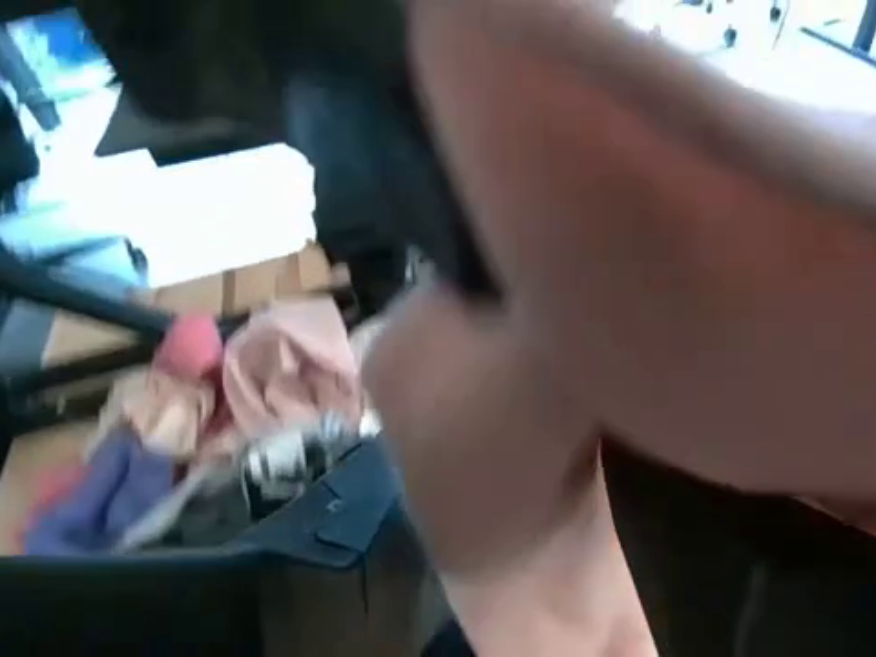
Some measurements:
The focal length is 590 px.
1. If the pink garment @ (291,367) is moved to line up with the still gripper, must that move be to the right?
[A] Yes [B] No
[A] Yes
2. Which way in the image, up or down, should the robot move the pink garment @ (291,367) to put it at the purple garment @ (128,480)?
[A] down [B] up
[A] down
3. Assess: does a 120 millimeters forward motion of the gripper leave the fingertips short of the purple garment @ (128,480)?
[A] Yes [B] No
[A] Yes
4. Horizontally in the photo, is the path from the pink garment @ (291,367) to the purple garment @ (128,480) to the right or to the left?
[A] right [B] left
[B] left
